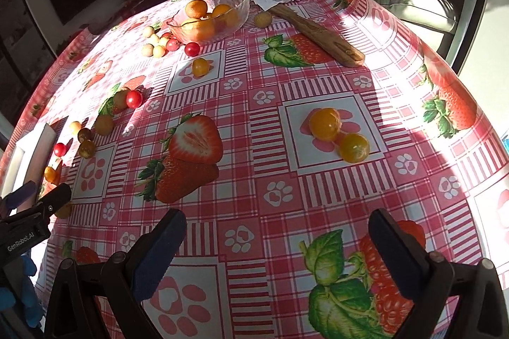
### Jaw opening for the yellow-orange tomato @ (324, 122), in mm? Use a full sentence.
The breadth of the yellow-orange tomato @ (324, 122) is about 23 millimeters.

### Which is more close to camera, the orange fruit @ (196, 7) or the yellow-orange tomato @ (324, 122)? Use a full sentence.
Looking at the orange fruit @ (196, 7) and the yellow-orange tomato @ (324, 122), what sits nearer the lens is the yellow-orange tomato.

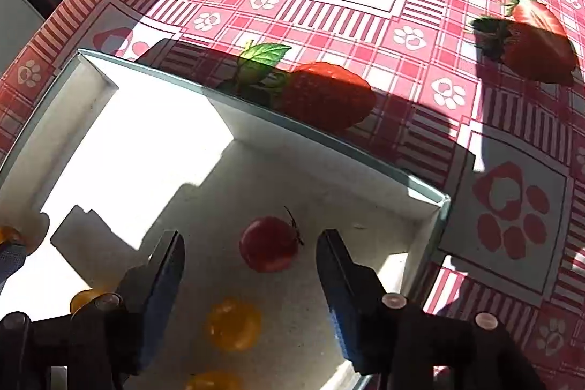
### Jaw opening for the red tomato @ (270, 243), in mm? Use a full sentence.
The breadth of the red tomato @ (270, 243) is about 24 millimeters.

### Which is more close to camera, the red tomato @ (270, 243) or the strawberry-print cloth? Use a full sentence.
Looking at the red tomato @ (270, 243) and the strawberry-print cloth, what sits nearer the lens is the red tomato.

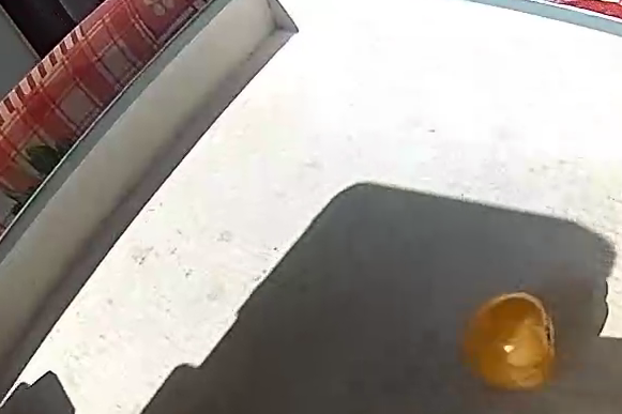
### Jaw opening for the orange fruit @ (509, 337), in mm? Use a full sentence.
The breadth of the orange fruit @ (509, 337) is about 22 millimeters.

